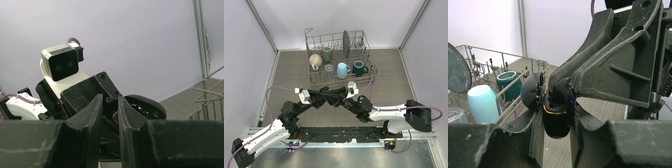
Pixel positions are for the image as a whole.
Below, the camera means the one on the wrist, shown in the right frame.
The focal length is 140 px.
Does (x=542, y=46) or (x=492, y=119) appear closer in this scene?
(x=492, y=119)

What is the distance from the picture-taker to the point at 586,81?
3.07 inches

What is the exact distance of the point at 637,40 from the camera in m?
0.12

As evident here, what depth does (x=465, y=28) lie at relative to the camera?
619mm

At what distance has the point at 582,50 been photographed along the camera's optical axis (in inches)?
4.64

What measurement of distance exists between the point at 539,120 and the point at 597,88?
1.78 inches

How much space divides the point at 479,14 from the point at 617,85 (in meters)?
0.78

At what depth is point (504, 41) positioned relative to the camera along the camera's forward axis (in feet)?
2.73

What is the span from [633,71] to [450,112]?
1.258ft

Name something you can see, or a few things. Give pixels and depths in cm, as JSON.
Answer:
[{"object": "earbud", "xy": [565, 95], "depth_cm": 8.9}, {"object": "open charging case", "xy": [553, 122], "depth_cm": 10.3}]

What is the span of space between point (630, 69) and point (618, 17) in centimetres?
7.0

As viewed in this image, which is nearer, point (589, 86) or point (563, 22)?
point (589, 86)

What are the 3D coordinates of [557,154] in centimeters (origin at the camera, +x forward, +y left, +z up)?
(38.2, 0.8, -19.6)

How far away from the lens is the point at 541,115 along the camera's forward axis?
4.11 inches

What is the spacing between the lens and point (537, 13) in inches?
32.43

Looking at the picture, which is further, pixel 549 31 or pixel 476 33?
pixel 549 31

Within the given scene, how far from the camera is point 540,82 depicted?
109mm

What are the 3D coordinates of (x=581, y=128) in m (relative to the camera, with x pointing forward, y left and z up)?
(0.070, -0.011, -0.022)
